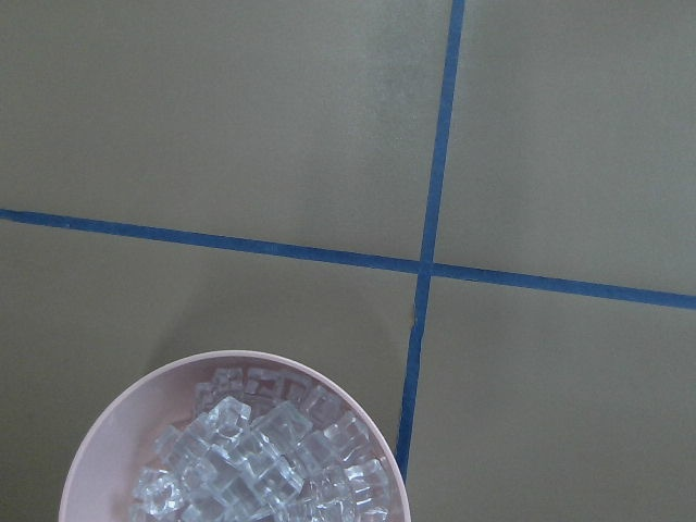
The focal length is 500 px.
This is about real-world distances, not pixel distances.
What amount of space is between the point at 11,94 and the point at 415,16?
1.137 ft

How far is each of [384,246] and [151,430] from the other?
0.211 m

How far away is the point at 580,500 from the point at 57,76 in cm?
53.3

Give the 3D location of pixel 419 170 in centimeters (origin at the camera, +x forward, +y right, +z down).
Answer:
(39.6, 5.5, -7.0)

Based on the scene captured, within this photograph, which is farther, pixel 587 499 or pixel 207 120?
pixel 207 120

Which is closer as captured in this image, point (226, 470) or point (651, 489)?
point (226, 470)

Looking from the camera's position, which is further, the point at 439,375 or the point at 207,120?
the point at 207,120

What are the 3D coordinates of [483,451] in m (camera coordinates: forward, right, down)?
(0.370, 0.099, 0.142)

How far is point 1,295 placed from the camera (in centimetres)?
40.6

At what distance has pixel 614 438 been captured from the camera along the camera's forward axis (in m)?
0.366

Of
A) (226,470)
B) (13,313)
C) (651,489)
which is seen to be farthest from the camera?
(13,313)

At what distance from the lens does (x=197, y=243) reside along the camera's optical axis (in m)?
0.401

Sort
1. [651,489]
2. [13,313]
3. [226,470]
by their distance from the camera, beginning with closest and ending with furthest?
[226,470] < [651,489] < [13,313]

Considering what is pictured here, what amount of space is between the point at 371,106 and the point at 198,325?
0.728 ft

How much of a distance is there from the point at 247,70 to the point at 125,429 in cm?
28.6

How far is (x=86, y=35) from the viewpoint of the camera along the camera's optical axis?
427mm

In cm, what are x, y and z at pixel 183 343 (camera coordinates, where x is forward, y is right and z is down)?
(39.2, -13.0, 6.5)

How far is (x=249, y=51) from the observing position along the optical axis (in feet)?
1.365

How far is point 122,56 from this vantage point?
0.422 metres

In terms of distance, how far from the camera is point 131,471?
0.338 metres

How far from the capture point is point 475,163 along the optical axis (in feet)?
1.293

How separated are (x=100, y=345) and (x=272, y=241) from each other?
0.518 feet

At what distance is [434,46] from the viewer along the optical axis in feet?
1.335
